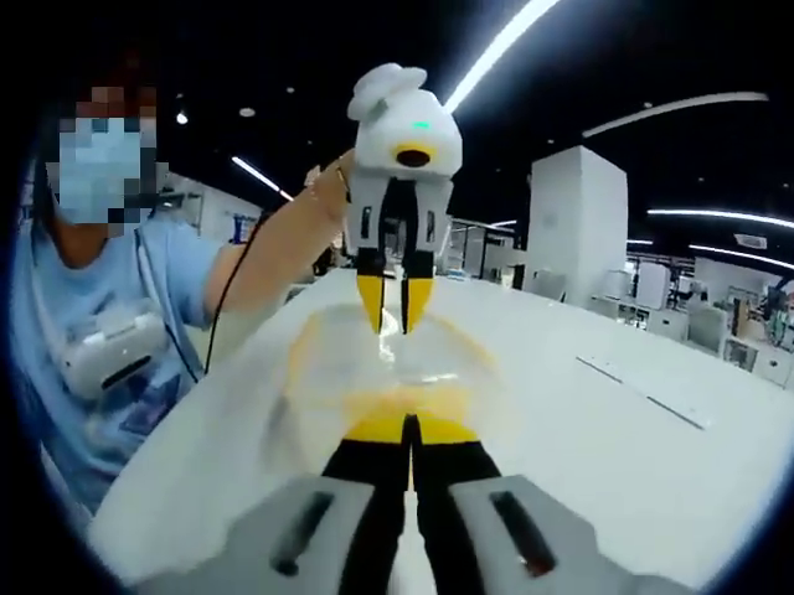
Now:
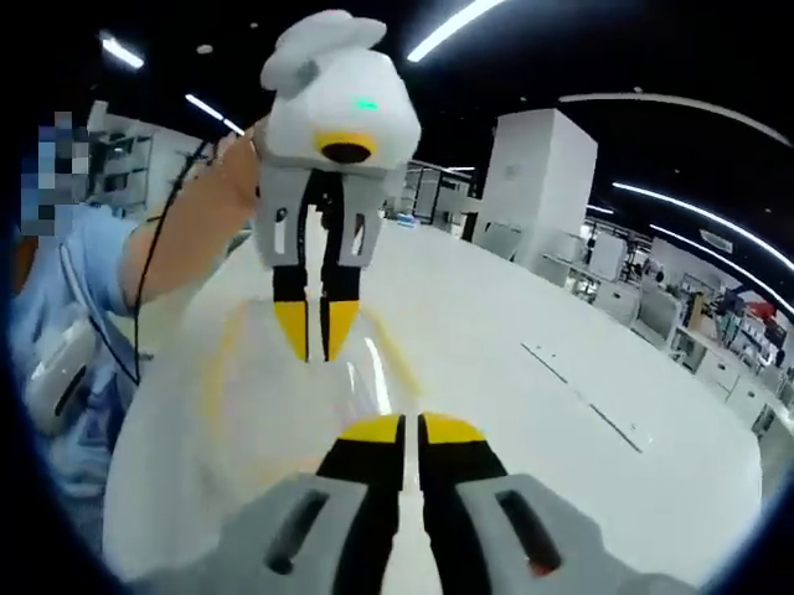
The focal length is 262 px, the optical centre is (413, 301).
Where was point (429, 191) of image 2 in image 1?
[476, 250]
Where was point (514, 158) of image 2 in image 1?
[550, 203]
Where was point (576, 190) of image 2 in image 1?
[613, 225]
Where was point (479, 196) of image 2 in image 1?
[524, 247]
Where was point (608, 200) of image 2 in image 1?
[646, 230]
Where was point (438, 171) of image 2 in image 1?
[482, 229]
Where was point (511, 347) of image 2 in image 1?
[566, 359]
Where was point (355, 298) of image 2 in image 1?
[430, 273]
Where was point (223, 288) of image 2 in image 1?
[291, 315]
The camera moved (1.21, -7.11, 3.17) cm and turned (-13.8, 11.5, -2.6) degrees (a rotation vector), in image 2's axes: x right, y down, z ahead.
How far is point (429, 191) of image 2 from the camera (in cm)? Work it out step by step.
Match in image 1: (476, 250)
Lens distortion: small
Without the rotation = (476, 250) rotated by (13.8, -11.5, 2.6) degrees = (429, 184)
Parallax in y = 184 − 191 = -7 px, too small to triangulate
Estimated depth ≈ 539.3 cm
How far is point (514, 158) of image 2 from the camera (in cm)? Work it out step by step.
Match in image 1: (550, 203)
Lens distortion: too large to triangulate
Estimated depth ≈ 282.1 cm
